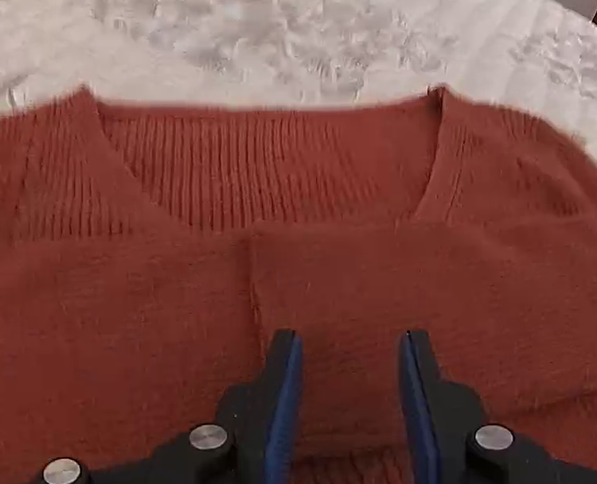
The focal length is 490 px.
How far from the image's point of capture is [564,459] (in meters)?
0.124

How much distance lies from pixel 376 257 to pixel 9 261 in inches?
4.56

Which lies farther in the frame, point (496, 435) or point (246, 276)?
point (246, 276)

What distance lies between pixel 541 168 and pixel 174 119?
0.170m

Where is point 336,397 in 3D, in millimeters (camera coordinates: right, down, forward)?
(9, 41, 125)

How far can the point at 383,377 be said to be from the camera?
13.0 centimetres

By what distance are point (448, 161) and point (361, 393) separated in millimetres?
122

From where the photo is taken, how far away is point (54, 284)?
131 mm

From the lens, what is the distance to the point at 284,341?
0.109 meters

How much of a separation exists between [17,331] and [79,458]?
0.040 m

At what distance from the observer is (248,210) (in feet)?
0.570

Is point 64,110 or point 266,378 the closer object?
point 266,378

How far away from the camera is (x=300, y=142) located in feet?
0.668

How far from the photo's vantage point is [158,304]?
136 millimetres

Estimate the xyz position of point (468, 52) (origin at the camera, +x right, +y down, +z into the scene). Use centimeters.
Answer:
(11.8, -13.4, 31.2)

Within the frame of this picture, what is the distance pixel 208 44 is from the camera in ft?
0.843

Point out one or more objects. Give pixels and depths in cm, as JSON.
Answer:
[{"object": "rust-orange knit sweater", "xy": [164, 305], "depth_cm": 13.6}, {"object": "white quilted table cover", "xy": [212, 27], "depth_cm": 27.0}]

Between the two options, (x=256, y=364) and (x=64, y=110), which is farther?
(x=64, y=110)
